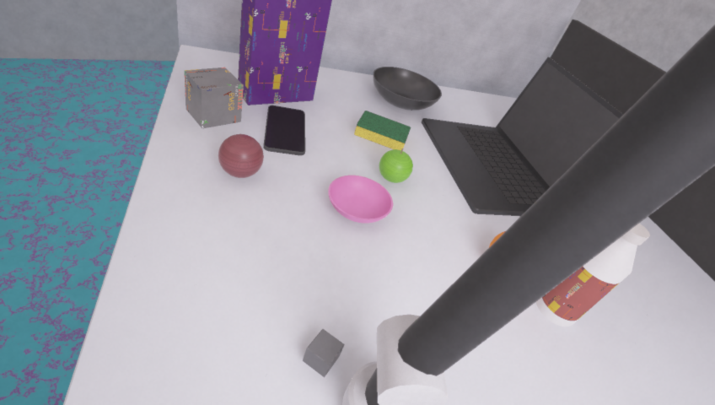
(1) Estimate the distance from the camera to the sponge near (382, 131).
Solution: From where the picture was taken, the sponge near (382, 131) is about 0.765 m away.
(2) How distant is the sponge near (382, 131) from the laptop near (524, 143)?
Solution: Taking depth into account, the laptop near (524, 143) and the sponge near (382, 131) are 0.337 m apart.
(3) Compare the ball near (240, 155) with the phone near (285, 131): which one is closer to the camera?
Solution: Out of the ball near (240, 155) and the phone near (285, 131), closest to the camera is the ball.
